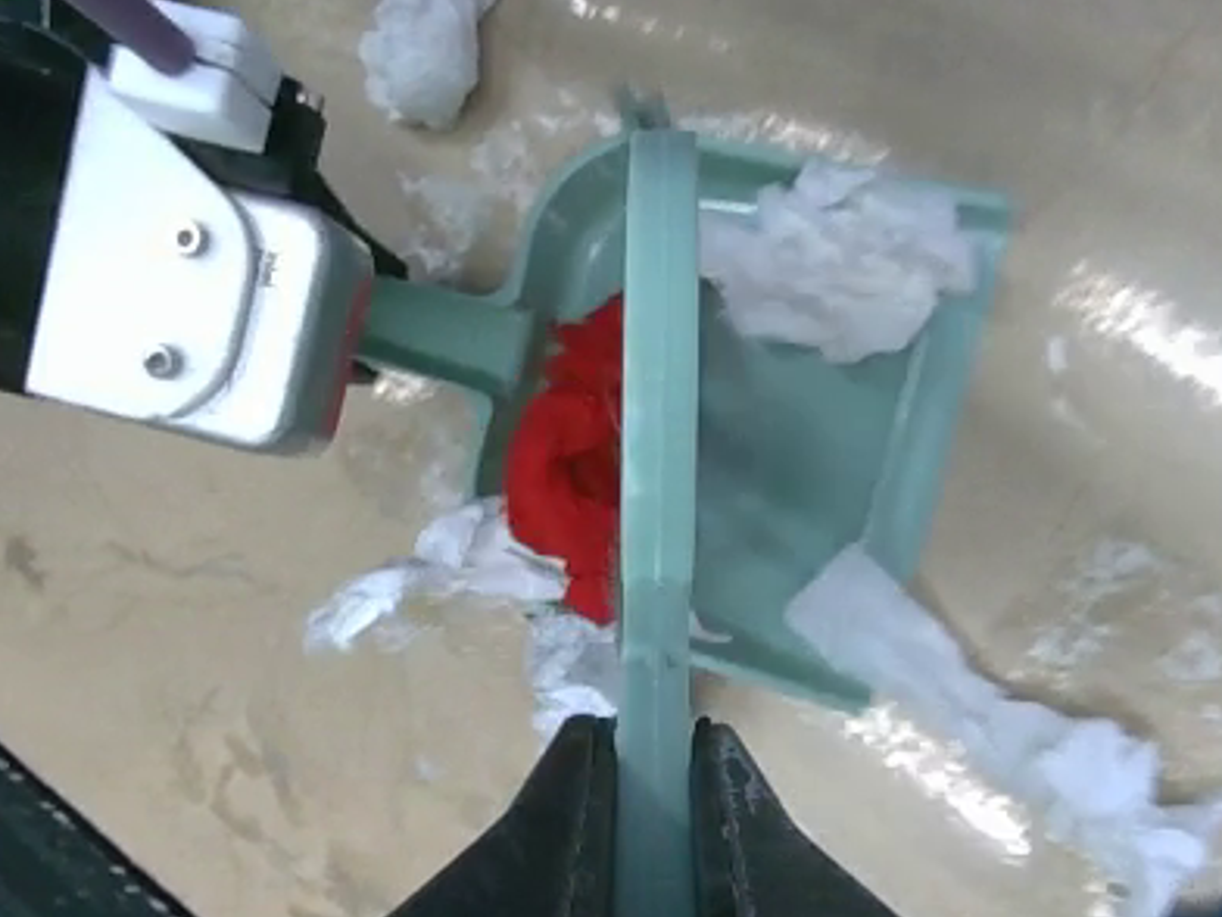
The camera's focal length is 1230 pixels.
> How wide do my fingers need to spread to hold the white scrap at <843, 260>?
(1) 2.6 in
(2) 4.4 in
1
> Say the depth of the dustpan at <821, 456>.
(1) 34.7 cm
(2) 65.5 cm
1
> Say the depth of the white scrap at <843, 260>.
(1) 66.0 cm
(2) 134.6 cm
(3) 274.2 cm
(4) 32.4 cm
4
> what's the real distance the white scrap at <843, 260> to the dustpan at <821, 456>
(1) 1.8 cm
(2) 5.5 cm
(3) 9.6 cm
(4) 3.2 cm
2
